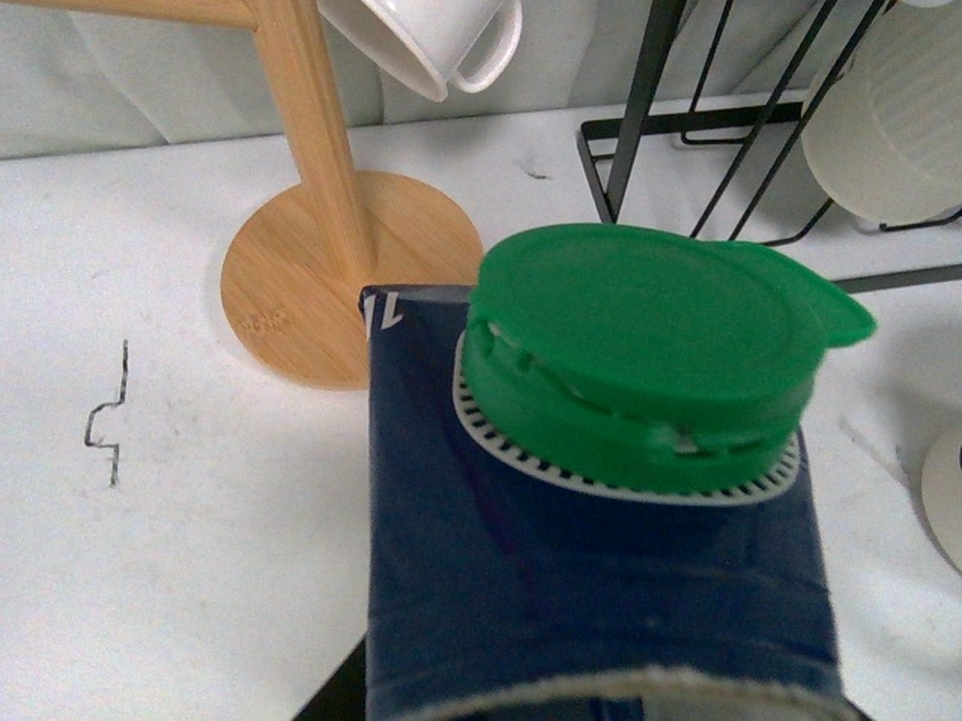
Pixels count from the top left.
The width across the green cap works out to 36 millimetres.
